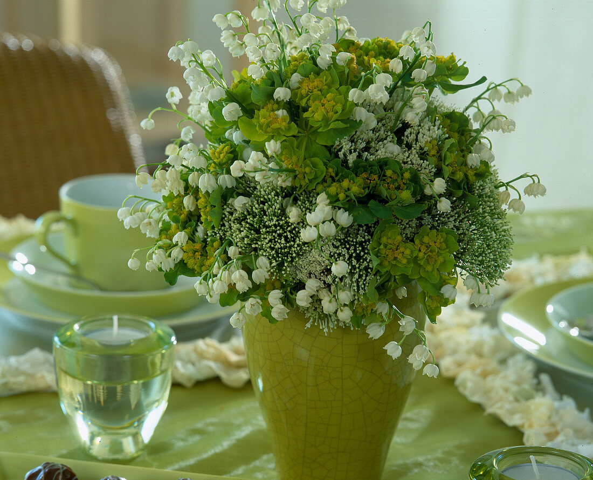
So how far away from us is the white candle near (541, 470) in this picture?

20.2 inches

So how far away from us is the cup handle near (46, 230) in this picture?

29.1 inches

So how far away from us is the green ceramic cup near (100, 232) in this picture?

28.3 inches

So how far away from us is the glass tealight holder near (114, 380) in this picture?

22.4 inches

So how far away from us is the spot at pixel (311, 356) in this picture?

20.6 inches

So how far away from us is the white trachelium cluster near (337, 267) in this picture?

19.0 inches

